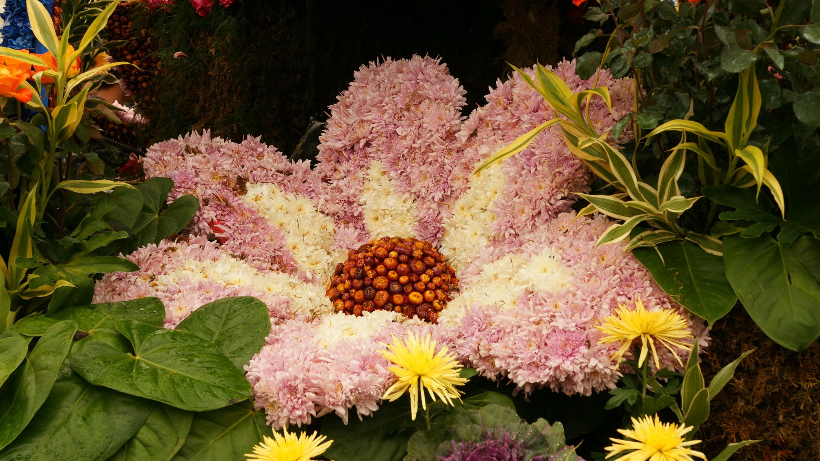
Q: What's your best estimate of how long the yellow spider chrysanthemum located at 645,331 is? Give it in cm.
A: 10.9 centimeters
